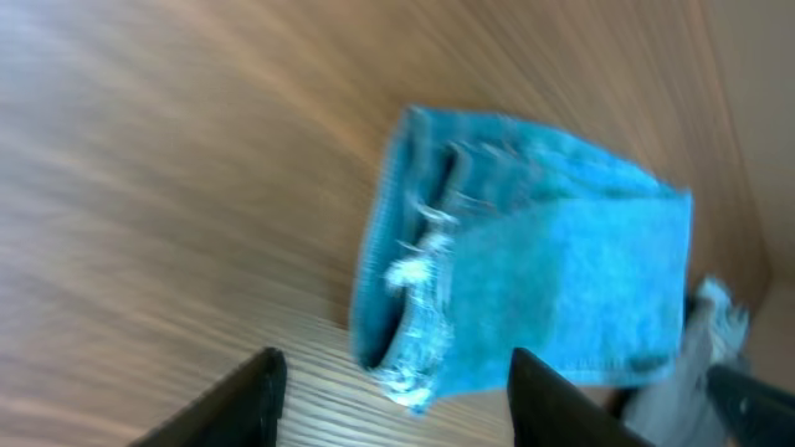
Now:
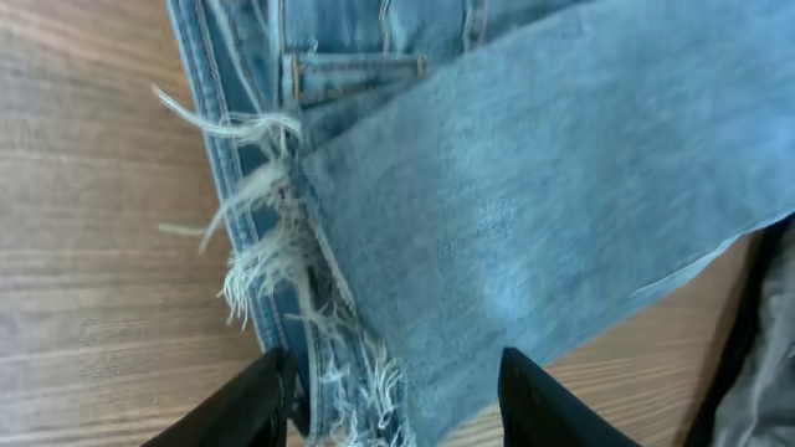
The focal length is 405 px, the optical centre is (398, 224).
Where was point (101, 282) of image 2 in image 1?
[306, 253]
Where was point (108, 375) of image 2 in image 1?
[282, 304]
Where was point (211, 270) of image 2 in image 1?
[350, 267]
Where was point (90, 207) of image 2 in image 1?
[321, 216]
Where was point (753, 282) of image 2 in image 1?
[619, 408]
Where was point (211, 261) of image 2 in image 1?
[352, 263]
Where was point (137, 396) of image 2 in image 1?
[286, 322]
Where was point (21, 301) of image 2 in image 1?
[274, 249]
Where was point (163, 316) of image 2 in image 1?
[319, 282]
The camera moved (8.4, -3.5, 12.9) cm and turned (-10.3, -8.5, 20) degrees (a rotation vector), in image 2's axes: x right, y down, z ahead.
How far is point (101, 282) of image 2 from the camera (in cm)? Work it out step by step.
In image 1: (306, 253)
Lens distortion: small
Without the rotation = (306, 253) rotated by (10.3, 8.5, -20) degrees = (369, 200)
Disparity in x = 369 − 101 = 268 px
Pixels from centre = 369 − 398 = -29 px
Depth = (focal length × move right − pixels from centre × move ahead) / disparity = (405 × 8.4 − (-29) × 12.9) / 268 = (3402 − (-374.1)) / 268 = 3776.1 / 268 = 14.1 cm
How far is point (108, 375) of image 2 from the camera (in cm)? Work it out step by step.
In image 1: (282, 304)
Lens distortion: small
Without the rotation = (282, 304) rotated by (10.3, 8.5, -20) degrees = (366, 253)
Disparity in x = 366 − 108 = 258 px
Pixels from centre = 366 − 398 = -32 px
Depth = (focal length × move right − pixels from centre × move ahead) / disparity = (405 × 8.4 − (-32) × 12.9) / 258 = (3402 − (-412.8)) / 258 = 3814.8 / 258 = 14.8 cm
